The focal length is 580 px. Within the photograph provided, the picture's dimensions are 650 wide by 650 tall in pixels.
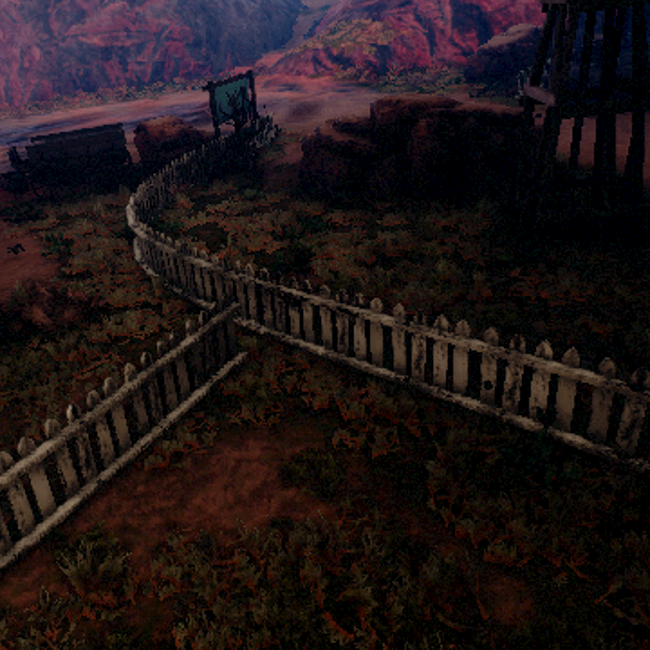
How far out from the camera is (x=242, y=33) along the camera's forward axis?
43.7m

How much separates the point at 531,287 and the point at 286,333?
150 inches

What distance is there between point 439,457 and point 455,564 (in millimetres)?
1127

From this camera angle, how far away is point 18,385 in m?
7.27

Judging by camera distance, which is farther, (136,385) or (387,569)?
(136,385)

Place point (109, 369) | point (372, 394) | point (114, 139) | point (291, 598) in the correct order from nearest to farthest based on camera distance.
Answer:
point (291, 598) < point (372, 394) < point (109, 369) < point (114, 139)

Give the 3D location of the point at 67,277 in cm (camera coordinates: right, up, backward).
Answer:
(-489, 90, -1028)

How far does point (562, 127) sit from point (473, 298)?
11.2 m

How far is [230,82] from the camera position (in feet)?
60.2

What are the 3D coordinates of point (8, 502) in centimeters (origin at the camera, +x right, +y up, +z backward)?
(-305, -172, -527)

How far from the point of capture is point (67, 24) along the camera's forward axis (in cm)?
3902

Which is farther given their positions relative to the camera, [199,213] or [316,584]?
[199,213]

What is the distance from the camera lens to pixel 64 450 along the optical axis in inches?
204

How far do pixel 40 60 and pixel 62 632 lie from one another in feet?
146

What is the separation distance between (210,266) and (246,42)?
41.3m

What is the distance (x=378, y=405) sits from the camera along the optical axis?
667cm

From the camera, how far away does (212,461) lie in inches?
236

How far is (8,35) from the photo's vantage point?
38923 mm

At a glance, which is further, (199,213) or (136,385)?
(199,213)

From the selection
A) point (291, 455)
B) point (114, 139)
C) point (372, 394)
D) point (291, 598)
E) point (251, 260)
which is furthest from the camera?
point (114, 139)

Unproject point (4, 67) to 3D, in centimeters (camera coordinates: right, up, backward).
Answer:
(-2347, 1891, -3793)

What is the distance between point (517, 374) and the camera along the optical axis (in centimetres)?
614

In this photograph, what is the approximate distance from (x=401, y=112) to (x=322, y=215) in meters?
2.83
